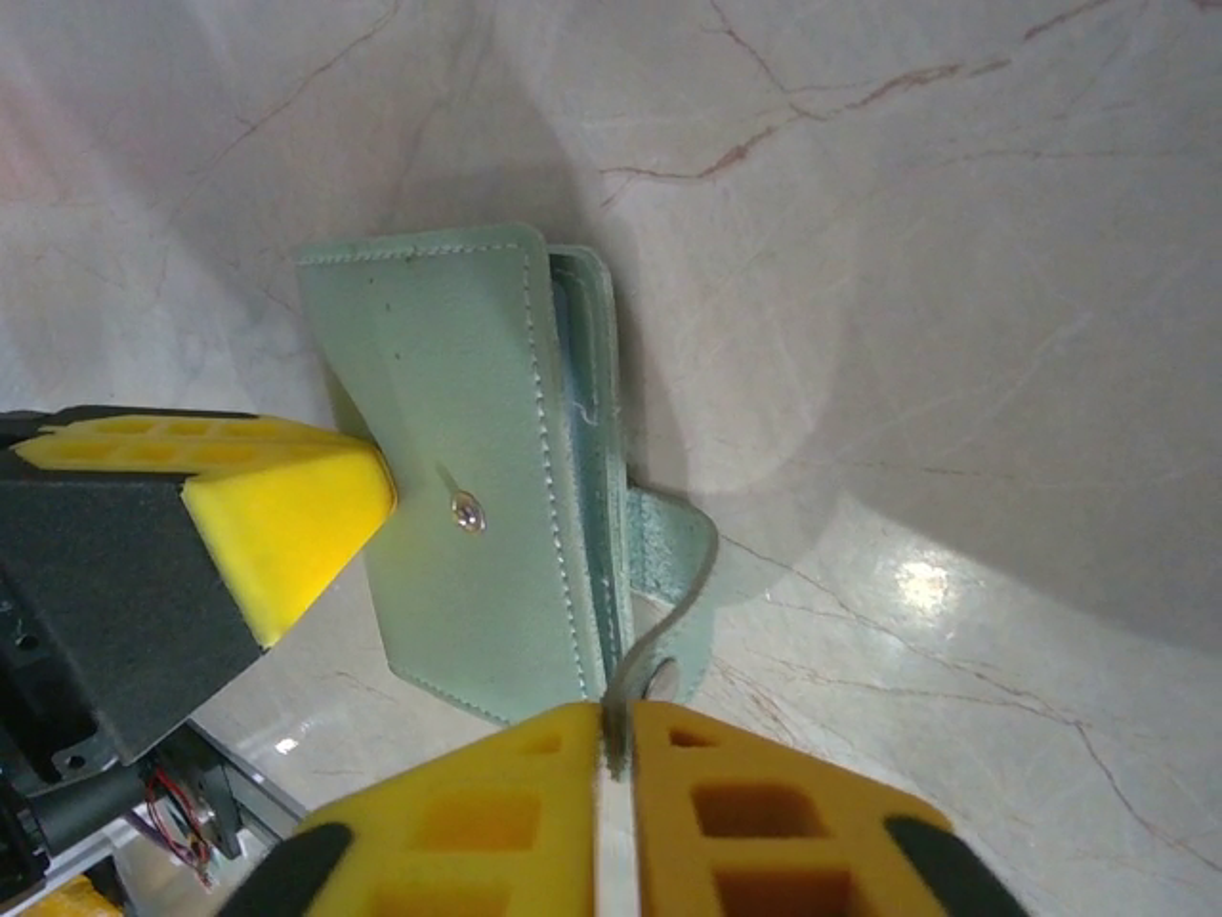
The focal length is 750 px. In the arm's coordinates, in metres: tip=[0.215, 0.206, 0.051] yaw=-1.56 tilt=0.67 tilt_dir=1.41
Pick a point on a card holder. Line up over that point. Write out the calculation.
Card holder: pixel (468, 339)
Where the gripper would land: (772, 599)
Offset right in the picture ≈ -0.051 m
Offset up in the picture ≈ 0.042 m
Picture right, in the arm's axes = (cos(yaw), sin(yaw)) = (cos(-1.56), sin(-1.56)) = (0.011, -1.000)
Picture up, in the arm's axes = (-sin(yaw), cos(yaw)) = (1.000, 0.011)
Move = offset right × picture right + offset up × picture up = -0.051 × (0.011, -1.000) + 0.042 × (1.000, 0.011) = (0.041, 0.051) m
Goal = tip + move = (0.215, 0.206) + (0.041, 0.051) = (0.256, 0.257) m
Distance to move = √(0.041² + 0.051²) = 0.065 m
Lined up before moving (within 0.02 m)? 0.065 ≥ 0.02, so no
